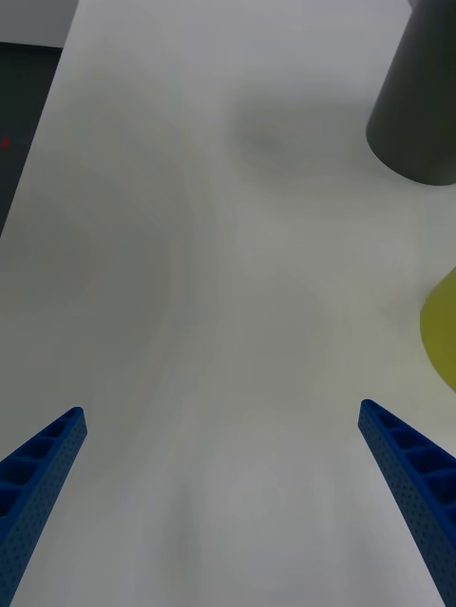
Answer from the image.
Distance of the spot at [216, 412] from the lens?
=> 31.3cm.
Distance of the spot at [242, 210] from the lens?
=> 41.8cm.
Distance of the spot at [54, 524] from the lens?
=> 25.9cm.
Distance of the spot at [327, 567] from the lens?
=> 28.3cm.
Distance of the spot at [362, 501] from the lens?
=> 30.6cm.
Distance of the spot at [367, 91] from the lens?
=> 55.8cm.
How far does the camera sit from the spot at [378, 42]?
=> 62.2cm.
